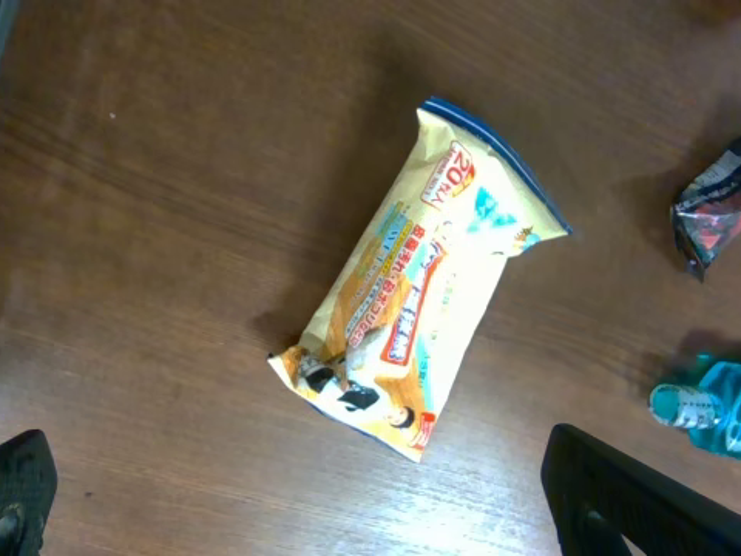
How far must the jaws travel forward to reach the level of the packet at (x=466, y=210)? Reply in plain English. Still 22.4 centimeters.
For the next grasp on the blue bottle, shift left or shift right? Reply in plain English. Looks like right.
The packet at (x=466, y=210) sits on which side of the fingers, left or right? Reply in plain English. right
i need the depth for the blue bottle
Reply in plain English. Maybe 36.7 centimeters.
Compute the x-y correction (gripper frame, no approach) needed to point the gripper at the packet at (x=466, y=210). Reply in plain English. Shift 10.1 centimeters to the right and 2.6 centimeters down.
